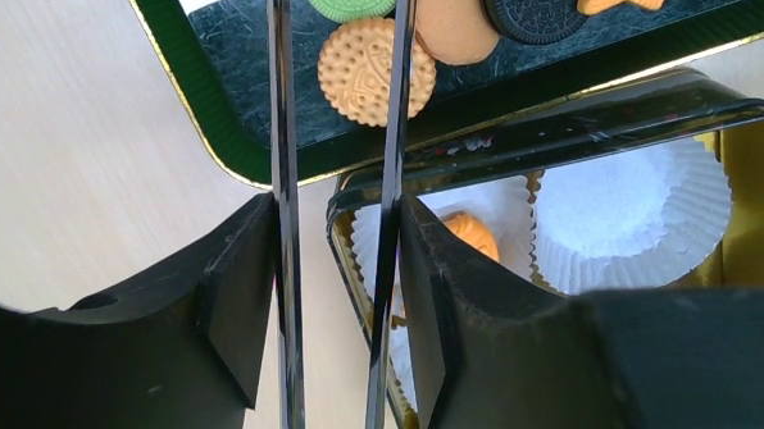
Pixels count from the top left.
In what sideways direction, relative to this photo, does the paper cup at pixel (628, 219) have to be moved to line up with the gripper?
left
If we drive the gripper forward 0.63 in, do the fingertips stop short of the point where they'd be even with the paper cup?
yes
